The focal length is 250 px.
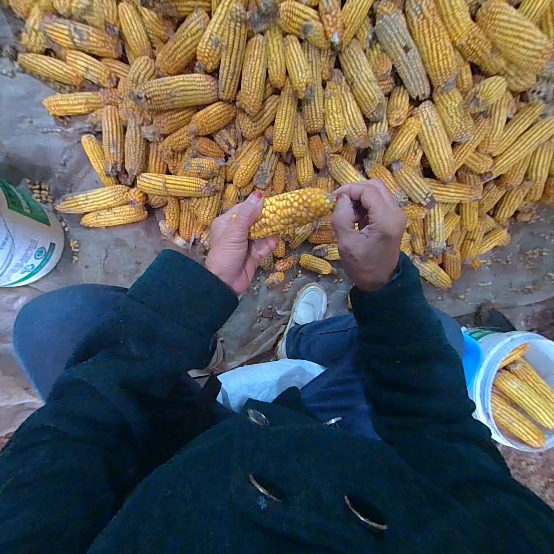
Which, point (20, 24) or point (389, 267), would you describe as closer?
point (389, 267)

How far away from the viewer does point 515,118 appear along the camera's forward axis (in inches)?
23.89

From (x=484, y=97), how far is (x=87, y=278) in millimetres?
962

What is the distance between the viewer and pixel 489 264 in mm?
866

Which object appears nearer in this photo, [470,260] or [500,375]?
[500,375]

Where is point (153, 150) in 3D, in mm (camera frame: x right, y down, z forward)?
(-308, -314, 627)

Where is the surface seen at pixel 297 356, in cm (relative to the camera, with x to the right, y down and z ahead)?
(4.8, 19.1, 60.1)

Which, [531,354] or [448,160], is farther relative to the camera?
[531,354]

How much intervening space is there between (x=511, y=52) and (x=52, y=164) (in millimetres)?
1067

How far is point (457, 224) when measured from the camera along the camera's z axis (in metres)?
0.760

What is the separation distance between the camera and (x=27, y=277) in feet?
1.889

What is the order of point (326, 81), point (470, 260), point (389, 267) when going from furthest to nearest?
point (470, 260) > point (326, 81) > point (389, 267)

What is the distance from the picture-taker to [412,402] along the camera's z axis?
0.299 metres

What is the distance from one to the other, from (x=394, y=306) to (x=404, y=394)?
108mm

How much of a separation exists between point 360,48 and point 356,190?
1.715 feet

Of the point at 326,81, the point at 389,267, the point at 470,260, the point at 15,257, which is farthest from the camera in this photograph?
the point at 470,260

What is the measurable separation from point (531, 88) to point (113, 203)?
3.493ft

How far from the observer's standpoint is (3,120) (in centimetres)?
58.1

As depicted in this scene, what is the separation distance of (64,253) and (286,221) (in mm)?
646

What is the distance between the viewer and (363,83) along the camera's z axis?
549 mm

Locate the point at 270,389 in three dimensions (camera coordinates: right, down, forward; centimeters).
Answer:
(-1.3, 23.4, 52.3)

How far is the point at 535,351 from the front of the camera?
0.647 metres

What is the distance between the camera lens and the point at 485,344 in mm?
609
